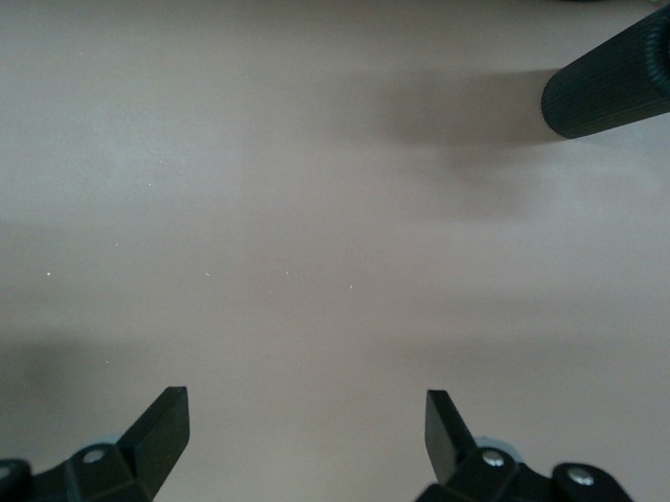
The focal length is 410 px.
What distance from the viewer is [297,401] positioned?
586 mm

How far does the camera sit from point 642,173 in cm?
55.6

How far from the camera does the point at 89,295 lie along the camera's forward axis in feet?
1.85

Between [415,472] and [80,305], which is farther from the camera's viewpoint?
[415,472]

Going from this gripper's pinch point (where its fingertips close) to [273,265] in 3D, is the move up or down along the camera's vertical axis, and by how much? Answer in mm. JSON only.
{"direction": "up", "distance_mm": 42}

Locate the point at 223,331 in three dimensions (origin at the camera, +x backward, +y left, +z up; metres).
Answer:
(-0.572, 0.161, -0.111)

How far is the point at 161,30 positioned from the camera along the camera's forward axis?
52.5 cm

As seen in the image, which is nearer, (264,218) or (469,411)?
(264,218)

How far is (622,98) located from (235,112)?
1.464 ft

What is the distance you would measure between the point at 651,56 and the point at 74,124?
0.66 metres

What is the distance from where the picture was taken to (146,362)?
576 millimetres

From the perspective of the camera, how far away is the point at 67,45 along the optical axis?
526 millimetres

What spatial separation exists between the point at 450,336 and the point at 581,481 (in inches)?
19.70

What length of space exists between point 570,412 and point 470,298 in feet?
0.77

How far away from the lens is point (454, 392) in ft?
1.93

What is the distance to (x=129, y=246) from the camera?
557mm

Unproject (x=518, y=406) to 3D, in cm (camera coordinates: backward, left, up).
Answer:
(-59.1, -26.6, -22.6)

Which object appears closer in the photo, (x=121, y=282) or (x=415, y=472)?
(x=121, y=282)

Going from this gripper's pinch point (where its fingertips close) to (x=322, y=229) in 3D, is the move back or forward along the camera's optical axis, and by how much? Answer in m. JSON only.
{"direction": "forward", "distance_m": 0.394}

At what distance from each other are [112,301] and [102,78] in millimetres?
301

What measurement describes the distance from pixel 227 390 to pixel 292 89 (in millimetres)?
431

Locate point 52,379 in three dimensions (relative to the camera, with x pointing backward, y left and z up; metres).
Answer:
(-0.576, 0.409, -0.182)

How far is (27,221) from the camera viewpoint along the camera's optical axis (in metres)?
0.55

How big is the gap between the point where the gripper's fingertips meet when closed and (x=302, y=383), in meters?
0.44

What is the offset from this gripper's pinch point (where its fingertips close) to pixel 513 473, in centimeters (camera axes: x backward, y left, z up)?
(6.4, -5.4, 0.5)
